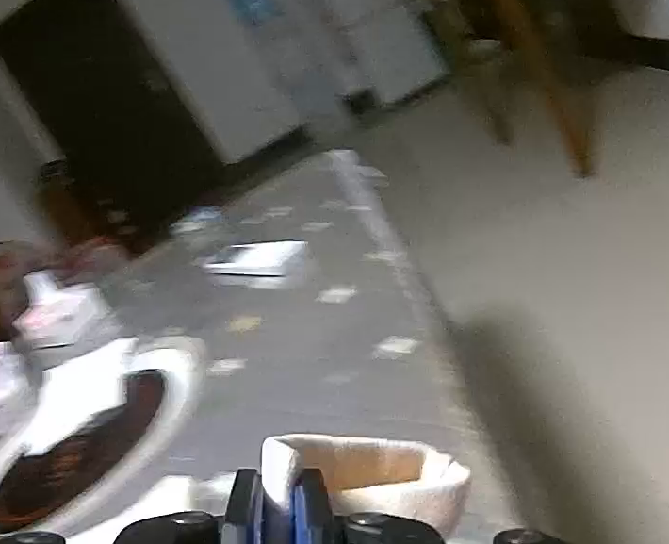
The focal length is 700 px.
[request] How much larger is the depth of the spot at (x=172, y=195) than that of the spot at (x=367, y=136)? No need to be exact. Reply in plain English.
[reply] Taking the spot at (x=367, y=136) as the reference, the spot at (x=172, y=195) is farther away by 0.7 meters.
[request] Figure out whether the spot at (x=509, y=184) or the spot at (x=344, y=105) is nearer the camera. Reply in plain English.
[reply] From the camera's viewpoint, the closer of the spot at (x=344, y=105) and the spot at (x=509, y=184) is the spot at (x=509, y=184).
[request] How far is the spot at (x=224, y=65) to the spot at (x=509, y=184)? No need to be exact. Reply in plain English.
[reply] The direct distance between the spot at (x=224, y=65) and the spot at (x=509, y=184) works out to 2.9 meters.
